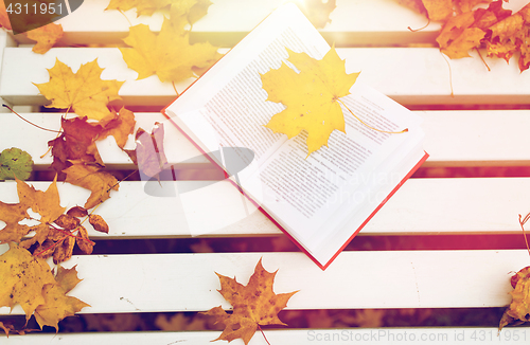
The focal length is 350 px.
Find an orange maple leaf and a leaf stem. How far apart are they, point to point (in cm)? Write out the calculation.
Orange maple leaf: at (308, 96), depth ≈ 45.1 cm
Leaf stem: at (369, 125), depth ≈ 46.6 cm
Offset in the image plane ≈ 8.9 cm
Depth offset = 46.6 − 45.1 = 1.5 cm
Straight-line distance = √(offset in the image plane² + depth offset²) = √(8.9² + 1.5²) = 9.0 cm
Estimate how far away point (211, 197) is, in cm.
48.3
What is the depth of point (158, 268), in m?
0.47
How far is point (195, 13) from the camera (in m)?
0.51
